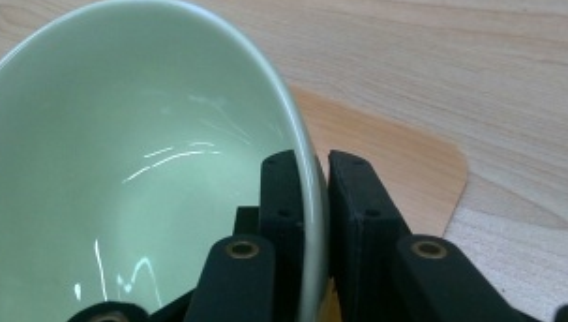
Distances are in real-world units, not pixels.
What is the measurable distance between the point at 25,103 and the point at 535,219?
189 millimetres

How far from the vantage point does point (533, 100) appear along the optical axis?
14.2cm

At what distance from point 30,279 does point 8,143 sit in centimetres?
5.6

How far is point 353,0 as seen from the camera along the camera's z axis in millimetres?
176

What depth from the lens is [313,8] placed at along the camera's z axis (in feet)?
0.59

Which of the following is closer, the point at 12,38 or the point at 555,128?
the point at 555,128

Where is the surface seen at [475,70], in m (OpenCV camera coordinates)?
(0.071, -0.034, 0.151)

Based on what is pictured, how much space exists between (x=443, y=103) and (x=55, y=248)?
167 millimetres

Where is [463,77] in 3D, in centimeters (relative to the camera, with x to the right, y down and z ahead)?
(6.7, -3.1, 15.2)

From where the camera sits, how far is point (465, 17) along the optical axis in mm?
159

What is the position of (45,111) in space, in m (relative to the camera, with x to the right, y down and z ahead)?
(-0.096, -0.020, 0.161)

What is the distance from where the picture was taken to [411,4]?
167 millimetres

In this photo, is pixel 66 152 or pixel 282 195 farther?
pixel 66 152

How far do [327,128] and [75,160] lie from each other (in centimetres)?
10.7

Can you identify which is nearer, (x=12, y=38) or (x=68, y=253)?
(x=68, y=253)

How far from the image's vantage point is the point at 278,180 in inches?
3.46

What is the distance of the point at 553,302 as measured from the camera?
0.402 ft

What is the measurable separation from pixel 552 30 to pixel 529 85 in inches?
0.90

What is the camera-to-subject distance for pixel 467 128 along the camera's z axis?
14.5 cm

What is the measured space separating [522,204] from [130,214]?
0.15 m

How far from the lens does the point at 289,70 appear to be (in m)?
0.18

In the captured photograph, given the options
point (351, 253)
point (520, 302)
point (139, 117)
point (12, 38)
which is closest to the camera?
point (351, 253)

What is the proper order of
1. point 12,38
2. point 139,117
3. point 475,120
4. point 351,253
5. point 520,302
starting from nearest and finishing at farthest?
1. point 351,253
2. point 520,302
3. point 475,120
4. point 139,117
5. point 12,38
